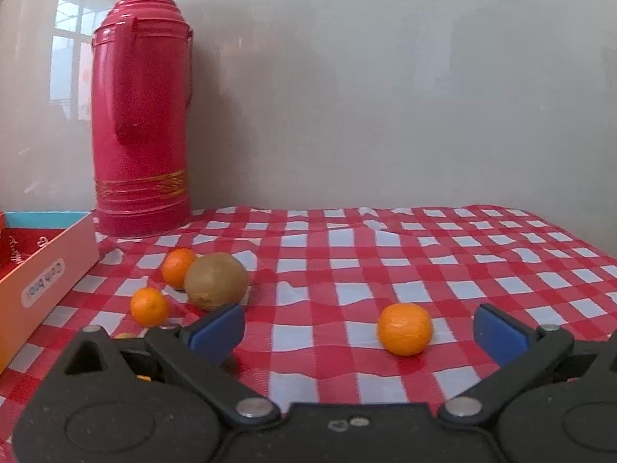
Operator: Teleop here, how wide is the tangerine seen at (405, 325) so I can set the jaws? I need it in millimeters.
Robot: approximately 37 mm
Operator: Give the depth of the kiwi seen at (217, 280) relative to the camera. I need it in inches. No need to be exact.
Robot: approximately 10 in
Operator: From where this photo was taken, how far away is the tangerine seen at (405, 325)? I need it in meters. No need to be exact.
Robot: approximately 0.22 m
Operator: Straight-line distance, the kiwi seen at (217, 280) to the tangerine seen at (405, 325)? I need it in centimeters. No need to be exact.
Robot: approximately 14 cm
